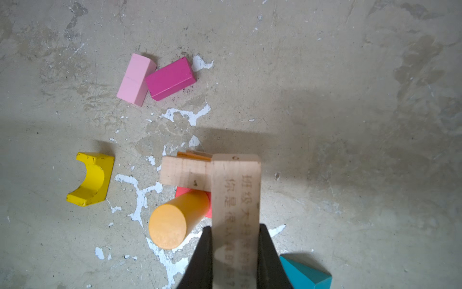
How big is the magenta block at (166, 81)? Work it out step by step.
Physical span ≈ 6.1 cm
Edge pixels: (149, 90), (191, 69)
Span in the image = sqrt((191 - 149)^2 + (90 - 69)^2) = 47 px
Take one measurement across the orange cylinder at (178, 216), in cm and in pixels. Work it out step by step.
Physical span ≈ 2.7 cm
Edge pixels: (163, 204), (192, 228)
Span in the image = sqrt((192 - 163)^2 + (228 - 204)^2) = 38 px
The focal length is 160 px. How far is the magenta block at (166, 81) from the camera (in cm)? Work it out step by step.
Distance = focal length * physical span / span in the image = 160 * 6.1 / 47 = 20.8 cm
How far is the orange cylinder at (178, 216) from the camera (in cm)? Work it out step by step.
Distance = focal length * physical span / span in the image = 160 * 2.7 / 38 = 11.4 cm
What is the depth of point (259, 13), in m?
0.212
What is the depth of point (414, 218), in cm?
17.0
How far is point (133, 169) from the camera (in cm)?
22.1
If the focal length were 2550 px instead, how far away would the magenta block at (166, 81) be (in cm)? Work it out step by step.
Distance = focal length * physical span / span in the image = 2550 * 6.1 / 47 = 331.0 cm
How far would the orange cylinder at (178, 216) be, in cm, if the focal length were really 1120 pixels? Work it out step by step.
Distance = focal length * physical span / span in the image = 1120 * 2.7 / 38 = 79.6 cm
